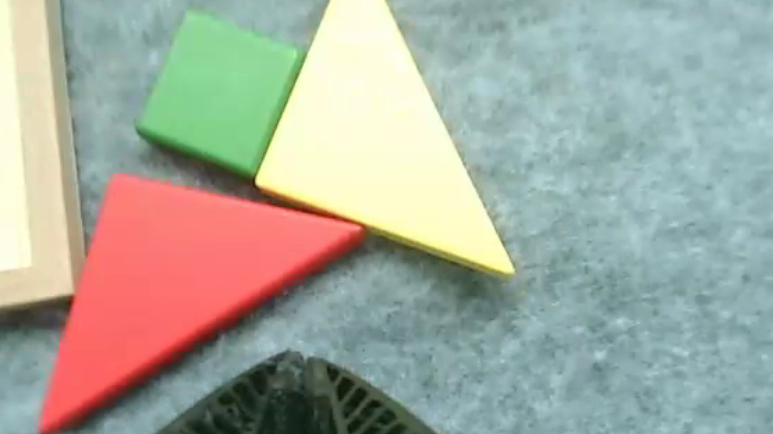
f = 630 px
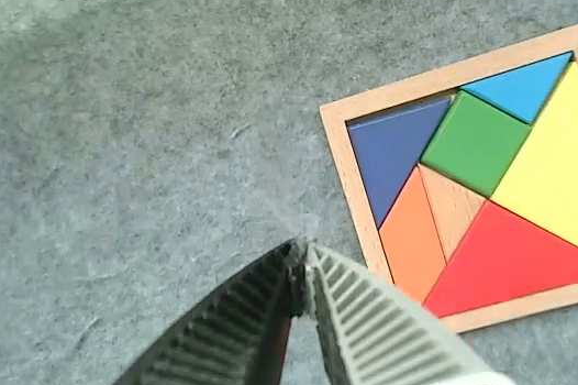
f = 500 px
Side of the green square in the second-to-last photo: left.
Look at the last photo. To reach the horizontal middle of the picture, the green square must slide left.
